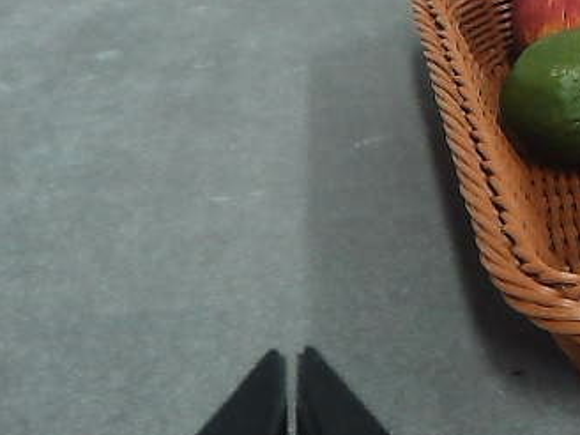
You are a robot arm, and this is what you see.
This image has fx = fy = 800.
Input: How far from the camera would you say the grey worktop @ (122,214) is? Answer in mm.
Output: About 373 mm
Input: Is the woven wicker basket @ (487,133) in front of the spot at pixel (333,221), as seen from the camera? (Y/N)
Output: Y
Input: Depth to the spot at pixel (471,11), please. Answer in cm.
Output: About 41.7 cm
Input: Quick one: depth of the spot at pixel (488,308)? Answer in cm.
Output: About 29.4 cm
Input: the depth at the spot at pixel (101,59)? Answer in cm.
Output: About 52.9 cm
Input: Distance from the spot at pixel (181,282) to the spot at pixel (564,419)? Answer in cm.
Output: About 15.5 cm
